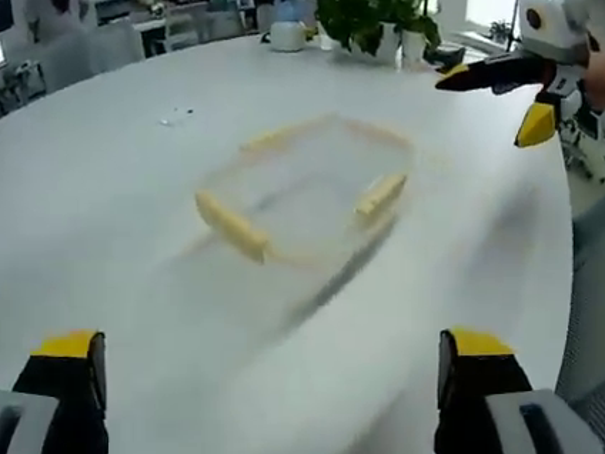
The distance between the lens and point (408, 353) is seven inches.
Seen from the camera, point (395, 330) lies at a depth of eight inches.
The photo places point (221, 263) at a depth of nine inches.
